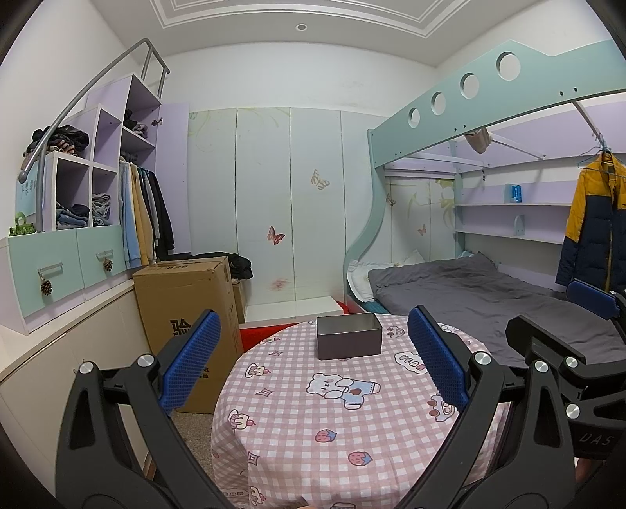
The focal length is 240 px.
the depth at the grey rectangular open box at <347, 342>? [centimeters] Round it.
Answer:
48 centimeters
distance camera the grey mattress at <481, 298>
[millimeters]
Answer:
1091 millimeters
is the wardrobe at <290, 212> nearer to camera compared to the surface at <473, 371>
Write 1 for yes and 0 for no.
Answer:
0
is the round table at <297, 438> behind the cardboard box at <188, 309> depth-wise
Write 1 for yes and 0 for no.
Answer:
0
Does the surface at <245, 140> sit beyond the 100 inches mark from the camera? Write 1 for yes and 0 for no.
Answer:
0
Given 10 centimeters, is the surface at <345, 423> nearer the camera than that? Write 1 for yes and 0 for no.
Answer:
0
